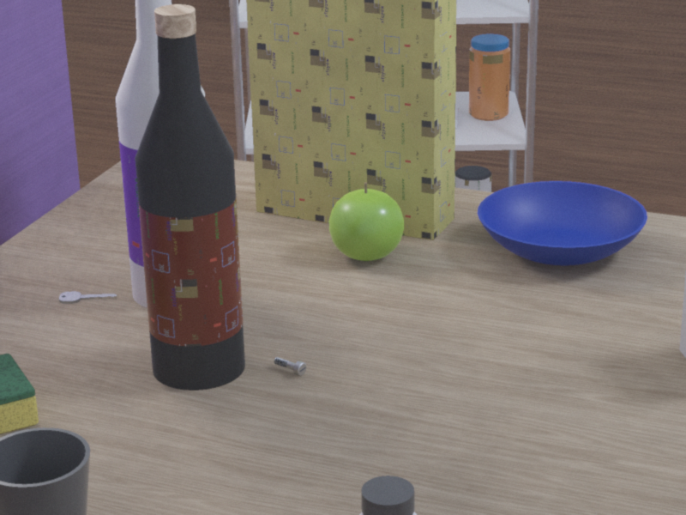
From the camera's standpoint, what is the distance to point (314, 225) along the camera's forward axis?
5.027 ft

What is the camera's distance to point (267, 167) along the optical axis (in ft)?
5.049

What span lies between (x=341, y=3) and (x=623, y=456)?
52.5cm

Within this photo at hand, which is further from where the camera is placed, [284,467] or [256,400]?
[256,400]

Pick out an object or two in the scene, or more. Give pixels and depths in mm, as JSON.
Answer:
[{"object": "bowl", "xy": [562, 221], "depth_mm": 1509}, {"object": "key", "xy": [78, 297], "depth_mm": 1389}]

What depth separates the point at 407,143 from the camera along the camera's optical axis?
57.56 inches

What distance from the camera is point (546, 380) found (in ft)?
4.069

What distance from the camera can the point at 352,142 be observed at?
148.7cm

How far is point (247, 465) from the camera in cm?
113.5

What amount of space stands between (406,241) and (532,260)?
13.4 cm

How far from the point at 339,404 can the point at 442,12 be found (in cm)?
40.5

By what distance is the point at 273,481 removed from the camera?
1.116 meters

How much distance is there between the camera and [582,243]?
147.0 centimetres

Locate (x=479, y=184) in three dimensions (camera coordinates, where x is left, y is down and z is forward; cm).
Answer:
(-27.2, -14.6, 307.6)

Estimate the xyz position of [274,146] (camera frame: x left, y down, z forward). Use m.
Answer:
(0.067, -0.109, 1.525)

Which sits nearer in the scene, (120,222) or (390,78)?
(390,78)

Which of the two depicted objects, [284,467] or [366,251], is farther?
[366,251]

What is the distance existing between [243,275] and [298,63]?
21.4 centimetres
